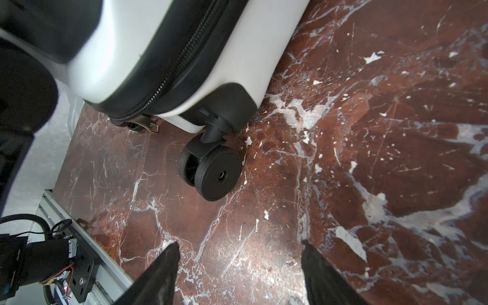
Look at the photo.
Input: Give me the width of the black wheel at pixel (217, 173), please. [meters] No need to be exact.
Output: Probably around 0.05 m.
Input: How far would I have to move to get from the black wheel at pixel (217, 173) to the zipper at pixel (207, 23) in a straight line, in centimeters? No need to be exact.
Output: The distance is about 11 cm.
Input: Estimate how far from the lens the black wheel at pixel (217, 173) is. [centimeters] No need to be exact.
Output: The black wheel at pixel (217, 173) sits about 17 cm away.
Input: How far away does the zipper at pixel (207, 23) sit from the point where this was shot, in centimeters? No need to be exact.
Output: The camera is 10 cm from the zipper at pixel (207, 23).
